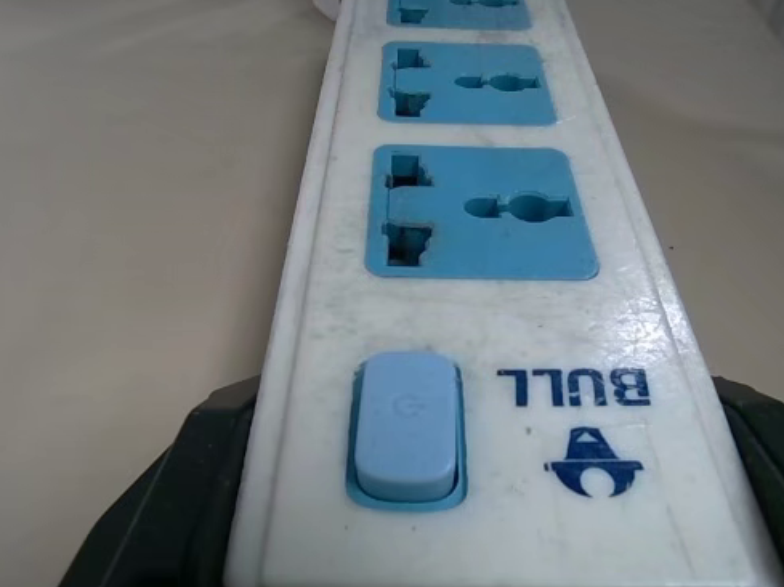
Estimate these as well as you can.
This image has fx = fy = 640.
Input: How wide must the gripper open to fit around the blue switch?
Output: It measures about 12 mm.
